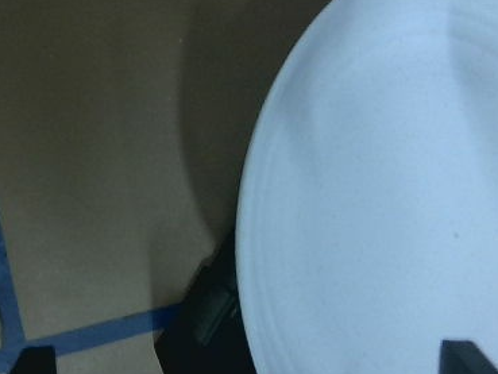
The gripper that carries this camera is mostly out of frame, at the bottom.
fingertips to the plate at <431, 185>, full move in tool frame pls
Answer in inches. right 3.2in / up 1.1in / forward 3.6in
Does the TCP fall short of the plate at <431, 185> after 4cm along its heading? yes
